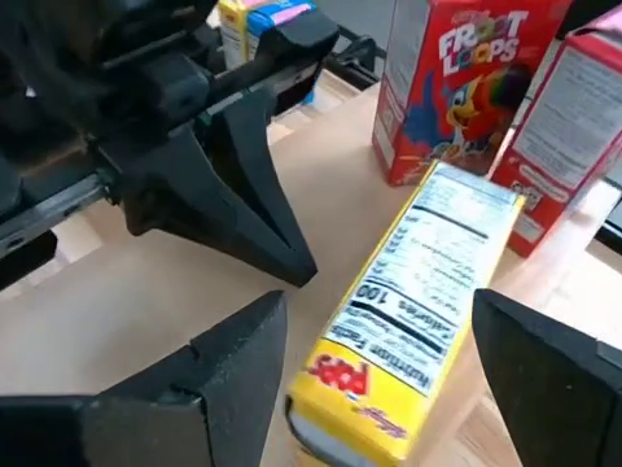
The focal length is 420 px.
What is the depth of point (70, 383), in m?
0.185
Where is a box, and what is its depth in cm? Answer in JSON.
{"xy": [367, 384], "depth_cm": 11.7}
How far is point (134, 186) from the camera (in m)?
0.146
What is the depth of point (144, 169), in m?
0.144
